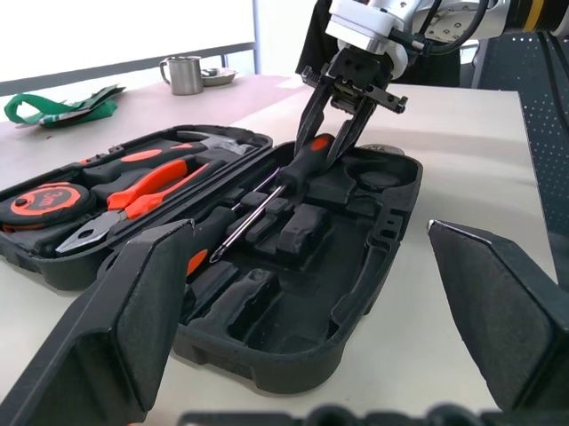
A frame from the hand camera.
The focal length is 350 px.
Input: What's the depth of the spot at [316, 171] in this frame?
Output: From where the picture was taken, the spot at [316, 171] is about 11.5 inches away.
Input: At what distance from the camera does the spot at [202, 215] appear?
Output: The spot at [202, 215] has a depth from the camera of 9.7 inches.
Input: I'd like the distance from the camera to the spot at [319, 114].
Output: The scene depth at the spot at [319, 114] is 12.0 inches.
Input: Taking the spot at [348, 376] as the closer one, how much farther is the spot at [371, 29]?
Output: The range offset of the spot at [371, 29] beyond the spot at [348, 376] is 3.7 inches.
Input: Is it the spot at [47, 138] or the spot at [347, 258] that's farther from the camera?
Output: Of the pair the spot at [47, 138] and the spot at [347, 258], the one farther out is the spot at [47, 138].
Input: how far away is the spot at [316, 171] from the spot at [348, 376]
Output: The segment joining the spot at [348, 376] and the spot at [316, 171] has a length of 6.8 inches.
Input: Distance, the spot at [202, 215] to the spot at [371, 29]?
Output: The spot at [371, 29] lies at a distance from the spot at [202, 215] of about 7.0 inches.
